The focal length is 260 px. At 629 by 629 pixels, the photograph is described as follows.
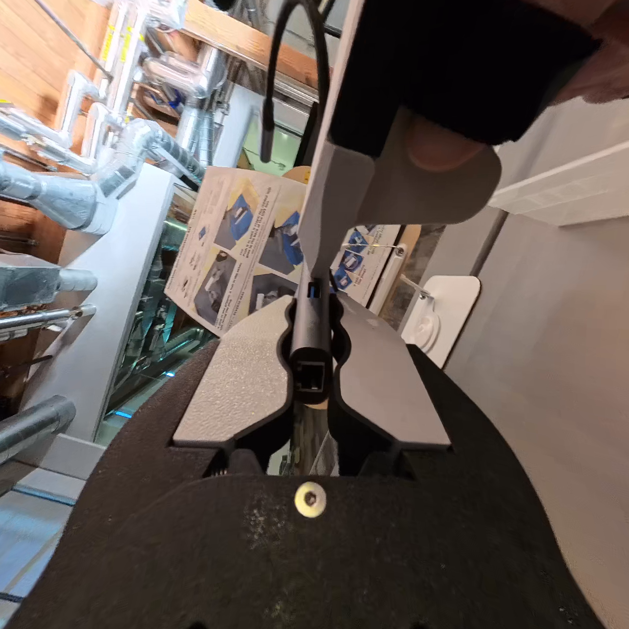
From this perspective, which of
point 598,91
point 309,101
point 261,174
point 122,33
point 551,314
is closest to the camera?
point 598,91

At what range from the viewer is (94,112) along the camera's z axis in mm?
2034

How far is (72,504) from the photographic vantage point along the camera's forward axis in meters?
2.561

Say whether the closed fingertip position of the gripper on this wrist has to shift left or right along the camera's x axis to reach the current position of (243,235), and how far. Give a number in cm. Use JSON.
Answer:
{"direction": "left", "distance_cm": 11.9}

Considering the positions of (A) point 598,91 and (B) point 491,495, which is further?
(A) point 598,91

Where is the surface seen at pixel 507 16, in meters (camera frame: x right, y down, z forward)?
(0.037, -0.057, 0.051)

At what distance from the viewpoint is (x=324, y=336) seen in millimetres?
89

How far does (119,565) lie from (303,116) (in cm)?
463.5

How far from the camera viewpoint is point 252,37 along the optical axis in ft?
7.690

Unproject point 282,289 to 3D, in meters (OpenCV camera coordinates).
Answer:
(-0.051, -0.039, 0.419)

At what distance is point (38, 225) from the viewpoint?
2512 mm

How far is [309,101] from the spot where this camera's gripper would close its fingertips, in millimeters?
5046

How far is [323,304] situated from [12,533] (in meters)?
3.767

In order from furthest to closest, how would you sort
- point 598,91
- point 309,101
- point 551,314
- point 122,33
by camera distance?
point 309,101
point 122,33
point 551,314
point 598,91

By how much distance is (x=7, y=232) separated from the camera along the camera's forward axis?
2304mm

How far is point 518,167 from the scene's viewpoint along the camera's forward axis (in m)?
0.406

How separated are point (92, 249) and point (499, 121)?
3346 mm

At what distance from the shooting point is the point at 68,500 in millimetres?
2545

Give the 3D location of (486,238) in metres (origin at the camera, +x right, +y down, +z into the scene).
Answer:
(0.271, -0.120, 0.415)

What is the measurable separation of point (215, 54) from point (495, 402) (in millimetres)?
3630

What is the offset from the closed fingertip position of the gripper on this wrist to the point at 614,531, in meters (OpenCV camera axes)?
(0.199, 0.151, 0.030)

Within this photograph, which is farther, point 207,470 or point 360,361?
point 360,361

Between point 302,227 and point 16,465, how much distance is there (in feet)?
13.764

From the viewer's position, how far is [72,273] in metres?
2.323

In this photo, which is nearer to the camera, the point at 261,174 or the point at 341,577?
the point at 341,577

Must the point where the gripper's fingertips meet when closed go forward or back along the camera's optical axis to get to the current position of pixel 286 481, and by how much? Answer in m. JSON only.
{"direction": "back", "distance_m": 0.092}

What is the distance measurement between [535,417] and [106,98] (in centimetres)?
341.9
